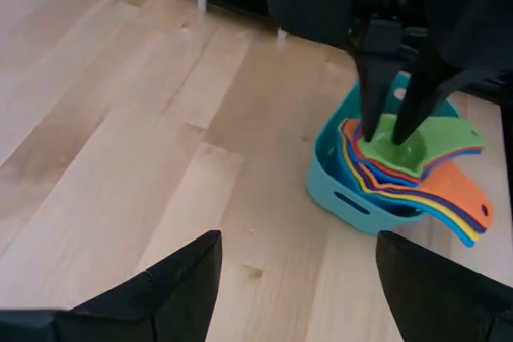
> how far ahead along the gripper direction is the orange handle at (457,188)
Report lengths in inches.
5.6 in
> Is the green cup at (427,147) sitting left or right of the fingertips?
right
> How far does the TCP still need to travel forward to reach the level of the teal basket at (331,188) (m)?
0.160 m
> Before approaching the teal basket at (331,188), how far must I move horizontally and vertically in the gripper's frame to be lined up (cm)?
4.2 cm to the right and 4.0 cm down
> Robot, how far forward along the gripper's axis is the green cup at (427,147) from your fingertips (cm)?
16.2 cm
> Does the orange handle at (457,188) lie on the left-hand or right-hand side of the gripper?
right
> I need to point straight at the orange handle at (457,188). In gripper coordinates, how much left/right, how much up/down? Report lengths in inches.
5.4 in to the right and 1.3 in down
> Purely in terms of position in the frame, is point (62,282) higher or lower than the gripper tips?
lower
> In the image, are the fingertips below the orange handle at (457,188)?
yes
